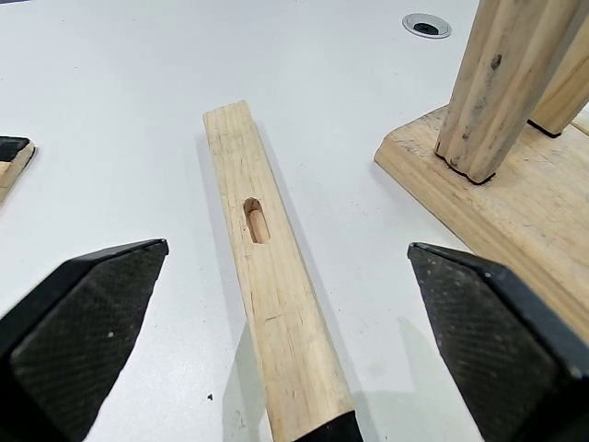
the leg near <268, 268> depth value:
14.7cm
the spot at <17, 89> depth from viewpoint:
23.7cm
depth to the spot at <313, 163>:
21.6cm
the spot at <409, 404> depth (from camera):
14.0cm
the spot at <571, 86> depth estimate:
18.1cm
